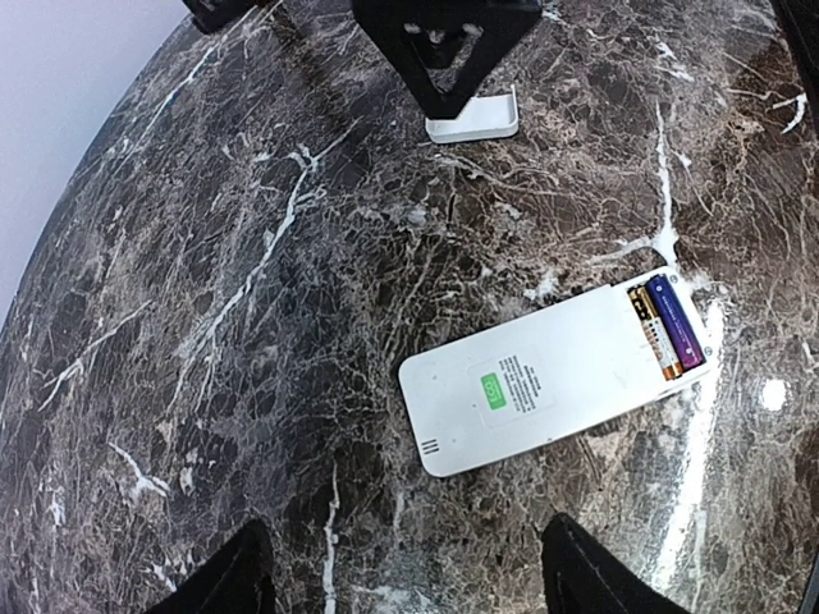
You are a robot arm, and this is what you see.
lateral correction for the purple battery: right
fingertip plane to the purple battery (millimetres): 81
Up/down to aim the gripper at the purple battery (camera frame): up
